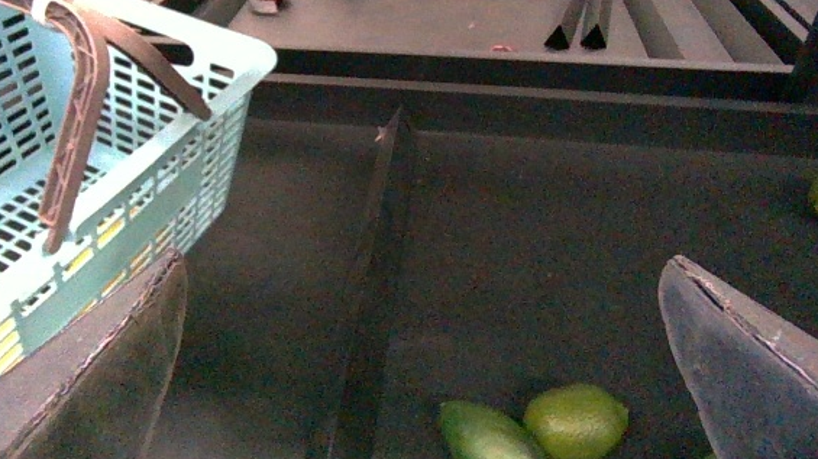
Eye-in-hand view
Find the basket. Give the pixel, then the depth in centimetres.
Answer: x=174, y=139, 37.7 cm
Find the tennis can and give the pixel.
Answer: Tennis can not visible.
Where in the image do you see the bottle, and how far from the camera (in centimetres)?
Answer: No bottle in this image.
